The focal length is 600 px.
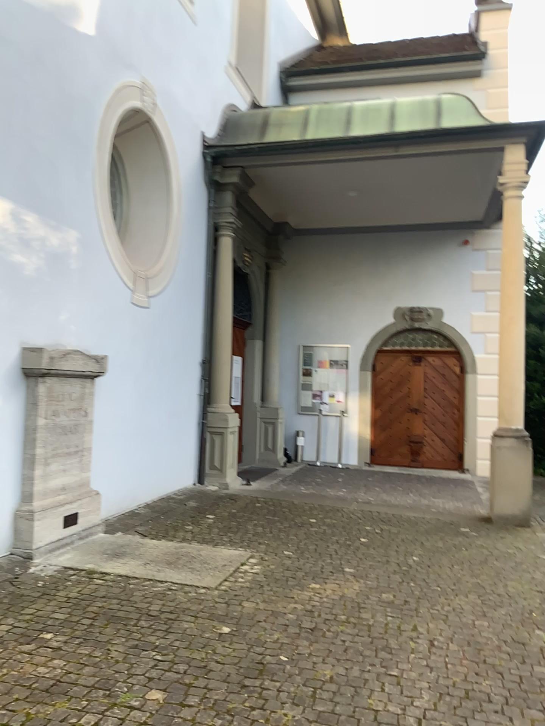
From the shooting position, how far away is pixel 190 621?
3521mm

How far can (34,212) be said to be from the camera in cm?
473

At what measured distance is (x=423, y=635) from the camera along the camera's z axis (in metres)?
3.42

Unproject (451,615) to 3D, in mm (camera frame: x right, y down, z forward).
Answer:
(1126, 1630, 3771)

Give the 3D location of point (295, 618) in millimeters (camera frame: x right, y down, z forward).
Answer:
(144, 1589, 3635)

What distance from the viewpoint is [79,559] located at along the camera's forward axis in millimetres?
4570

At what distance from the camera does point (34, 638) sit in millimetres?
3178

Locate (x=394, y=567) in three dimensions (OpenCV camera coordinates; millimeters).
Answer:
(990, 1705, 4840)

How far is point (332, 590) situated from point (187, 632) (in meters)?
1.25

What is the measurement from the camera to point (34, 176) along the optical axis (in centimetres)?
472

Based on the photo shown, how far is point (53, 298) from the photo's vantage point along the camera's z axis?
16.3ft

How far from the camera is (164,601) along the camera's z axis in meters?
3.83

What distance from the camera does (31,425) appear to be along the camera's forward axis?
15.8 feet

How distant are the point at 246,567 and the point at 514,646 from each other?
201cm

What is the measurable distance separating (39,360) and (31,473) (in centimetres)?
91
